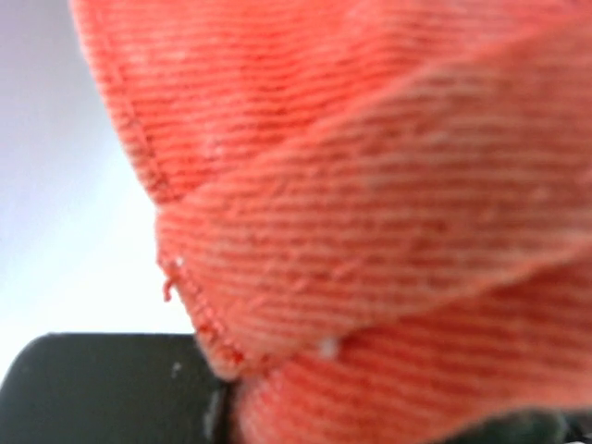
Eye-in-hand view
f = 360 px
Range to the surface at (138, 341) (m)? Maybe 0.033 m.
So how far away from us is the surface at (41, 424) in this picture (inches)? Around 1.1 in.
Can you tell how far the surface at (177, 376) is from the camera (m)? The surface at (177, 376) sits about 0.031 m away.
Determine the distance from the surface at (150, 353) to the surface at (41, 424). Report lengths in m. roughly 0.009 m
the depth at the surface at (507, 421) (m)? Its depth is about 0.030 m.
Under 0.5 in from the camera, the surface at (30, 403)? nope
